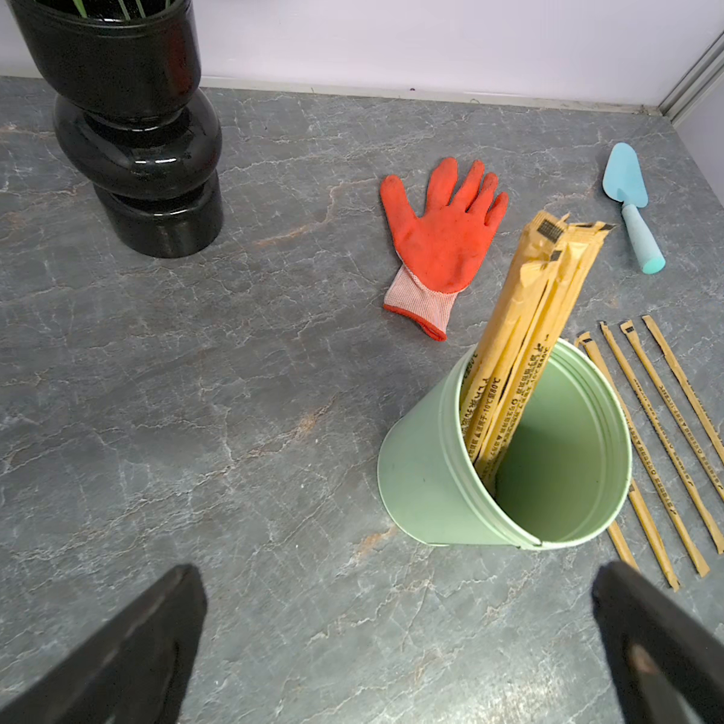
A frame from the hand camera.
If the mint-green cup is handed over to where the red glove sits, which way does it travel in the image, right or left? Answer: Left.
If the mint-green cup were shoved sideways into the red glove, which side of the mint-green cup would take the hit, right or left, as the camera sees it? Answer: Left.
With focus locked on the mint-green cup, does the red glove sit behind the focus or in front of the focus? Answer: Behind the focus.
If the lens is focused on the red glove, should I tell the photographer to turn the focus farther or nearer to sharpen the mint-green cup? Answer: Nearer.
